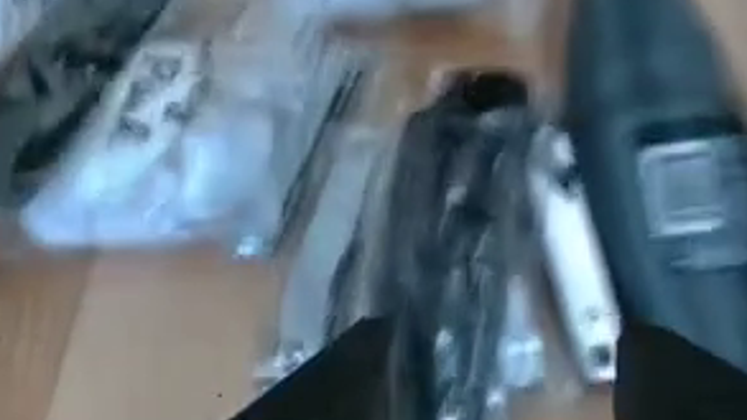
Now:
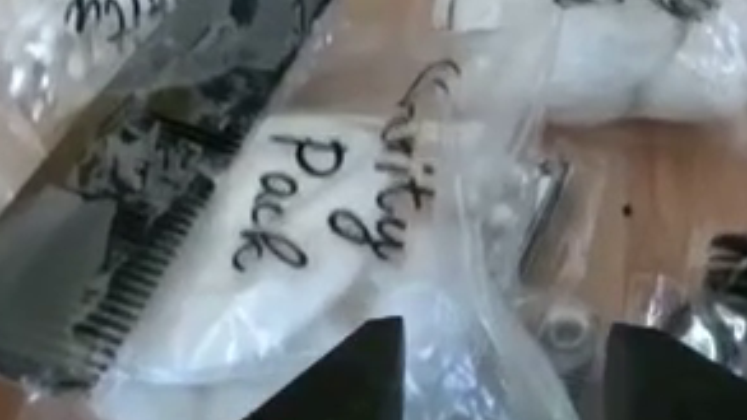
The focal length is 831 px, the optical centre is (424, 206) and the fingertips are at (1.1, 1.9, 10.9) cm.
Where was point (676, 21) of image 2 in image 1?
out of view
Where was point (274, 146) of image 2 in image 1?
[144, 62]
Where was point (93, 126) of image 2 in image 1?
[18, 61]
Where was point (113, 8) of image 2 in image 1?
out of view
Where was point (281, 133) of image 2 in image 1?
[150, 54]
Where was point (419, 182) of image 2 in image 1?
[212, 78]
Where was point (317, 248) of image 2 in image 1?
[155, 124]
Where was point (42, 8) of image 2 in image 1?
out of view
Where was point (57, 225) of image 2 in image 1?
out of view
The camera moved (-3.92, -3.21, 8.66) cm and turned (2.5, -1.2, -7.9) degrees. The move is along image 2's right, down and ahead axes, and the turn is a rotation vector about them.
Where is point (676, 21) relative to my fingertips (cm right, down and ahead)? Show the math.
Match in image 1: out of view, so can't triangulate
Depth by eye ≈ 19.3 cm
Right of the camera = (x - centre x) × depth / focal length = (676 - 424) × 19.3 / 831 = 5.9 cm
Down from the camera = (y - centre y) × depth / focal length = (21 - 206) × 19.3 / 831 = -4.3 cm
Offset = (right, down, depth) - fingertips = (5.9, -4.3, 19.3) - (1.1, 1.9, 10.9) = (4.8, -6.2, 8.4) cm
Between the fingers? no
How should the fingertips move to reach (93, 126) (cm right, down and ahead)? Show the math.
Match in image 1: (18, 61)
Lens distortion: small
Without the rotation = (18, 61) rotated by (-2.5, 1.2, 7.9) degrees = (63, 47)
Shift in y = 47 - 126 = -79 px
Pixels from centre = 47 - 206 = -159 px
Depth = (focal length × move down - pixels from centre × move ahead) / shift = (831 × (-3.21) - (-159) × 8.66) / (-79) = (-2667.51 - (-1376.94)) / (-79) = -1290.57 / (-79) = 16.3 cm
Right of the camera = (x - centre x) × depth / focal length = (93 - 424) × 16.3 / 831 = -6.5 cm
Down from the camera = (y - centre y) × depth / focal length = (126 - 206) × 16.3 / 831 = -1.6 cm
Offset = (right, down, depth) - fingertips = (-6.5, -1.6, 16.3) - (1.1, 1.9, 10.9) = (-7.6, -3.5, 5.4) cm
Between the fingers? no
